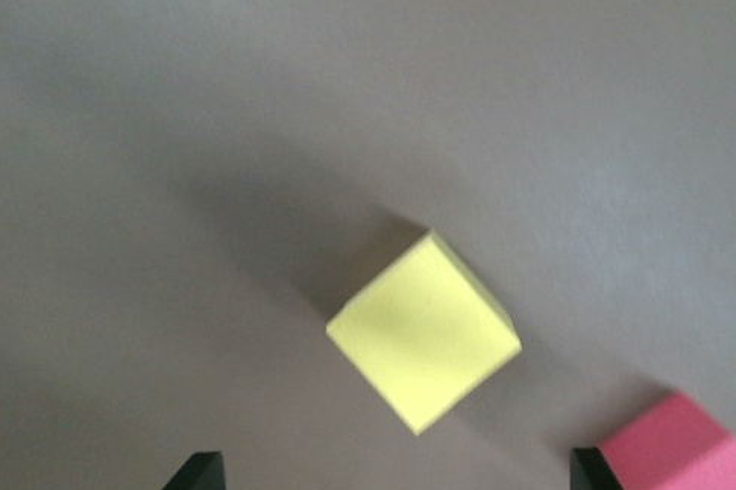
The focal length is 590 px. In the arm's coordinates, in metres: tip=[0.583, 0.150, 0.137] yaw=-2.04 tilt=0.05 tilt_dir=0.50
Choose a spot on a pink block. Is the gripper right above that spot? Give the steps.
Pink block: pixel (682, 468)
Spot straight below the gripper: (417, 373)
Offset right in the picture ≈ 0.114 m
Offset up in the picture ≈ -0.046 m
Picture right, in the arm's axes = (cos(yaw), sin(yaw)) = (cos(-2.04), sin(-2.04)) = (-0.452, -0.892)
Picture up, in the arm's axes = (-sin(yaw), cos(yaw)) = (0.892, -0.452)
Move = offset right × picture right + offset up × picture up = 0.114 × (-0.452, -0.892) + (-0.046) × (0.892, -0.452) = (-0.093, -0.081) m
Goal = tip + move = (0.583, 0.150) + (-0.093, -0.081) = (0.490, 0.069) m
Length of the move = √((-0.093)² + (-0.081)²) = 0.123 m
Lined up (within 0.02 m)? 0.123 ≥ 0.02, so no
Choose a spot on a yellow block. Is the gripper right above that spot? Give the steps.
Yellow block: pixel (425, 332)
Spot straight below the gripper: (417, 373)
Offset right in the picture ≈ 0.003 m
Offset up in the picture ≈ 0.017 m
Picture right, in the arm's axes = (cos(yaw), sin(yaw)) = (cos(-2.04), sin(-2.04)) = (-0.452, -0.892)
Picture up, in the arm's axes = (-sin(yaw), cos(yaw)) = (0.892, -0.452)
Move = offset right × picture right + offset up × picture up = 0.003 × (-0.452, -0.892) + 0.017 × (0.892, -0.452) = (0.014, -0.010) m
Goal = tip + move = (0.583, 0.150) + (0.014, -0.010) = (0.597, 0.140) m
Length of the move = √(0.014² + (-0.010)²) = 0.017 m
Lined up (within 0.02 m)? 0.017 < 0.02, so yes
